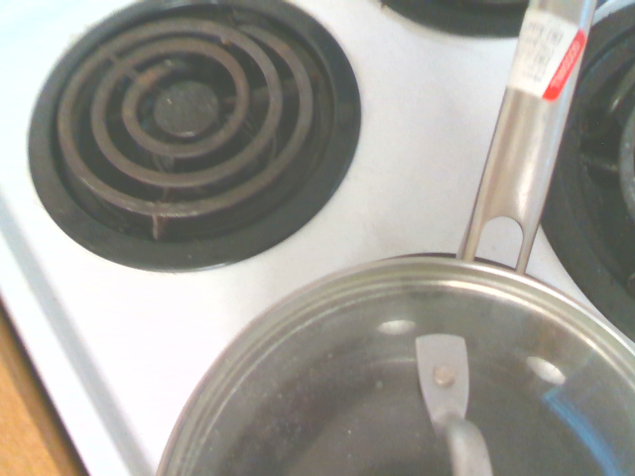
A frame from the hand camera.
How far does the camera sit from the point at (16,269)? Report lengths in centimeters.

30.7 cm

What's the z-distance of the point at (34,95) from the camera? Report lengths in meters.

0.359 m

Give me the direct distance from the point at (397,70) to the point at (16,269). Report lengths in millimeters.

233 mm

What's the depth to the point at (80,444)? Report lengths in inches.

10.8 in

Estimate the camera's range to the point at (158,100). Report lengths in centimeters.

34.2 cm

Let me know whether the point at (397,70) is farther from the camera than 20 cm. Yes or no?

yes

